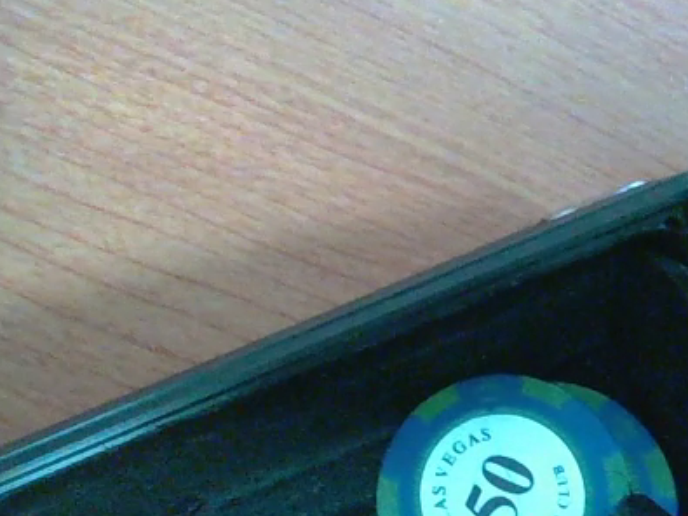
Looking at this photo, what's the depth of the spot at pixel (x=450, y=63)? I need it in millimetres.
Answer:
125 millimetres.
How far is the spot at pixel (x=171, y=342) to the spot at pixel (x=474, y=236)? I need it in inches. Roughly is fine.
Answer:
2 inches.
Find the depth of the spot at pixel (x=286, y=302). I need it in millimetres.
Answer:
128 millimetres.
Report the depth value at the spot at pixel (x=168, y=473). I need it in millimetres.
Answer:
124 millimetres.
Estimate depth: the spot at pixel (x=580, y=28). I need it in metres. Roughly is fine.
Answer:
0.12 metres.
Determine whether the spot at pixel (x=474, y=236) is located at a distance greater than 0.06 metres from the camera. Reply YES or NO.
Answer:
YES.
